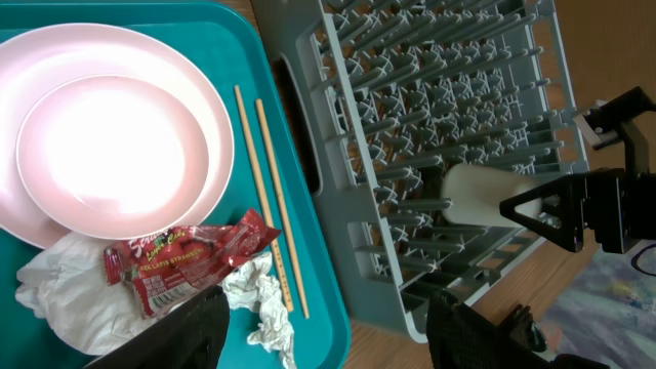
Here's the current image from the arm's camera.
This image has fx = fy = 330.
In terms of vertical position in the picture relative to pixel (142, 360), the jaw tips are further up.
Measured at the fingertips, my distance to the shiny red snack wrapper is 0.210 meters.
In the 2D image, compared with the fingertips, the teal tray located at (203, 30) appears higher.
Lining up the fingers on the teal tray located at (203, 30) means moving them 0.124 meters left and 0.066 meters up.
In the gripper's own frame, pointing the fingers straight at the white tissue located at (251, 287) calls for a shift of 0.071 meters left and 0.146 meters down.
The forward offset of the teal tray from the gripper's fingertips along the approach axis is 0.290 meters.
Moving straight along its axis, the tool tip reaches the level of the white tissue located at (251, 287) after 0.162 meters.
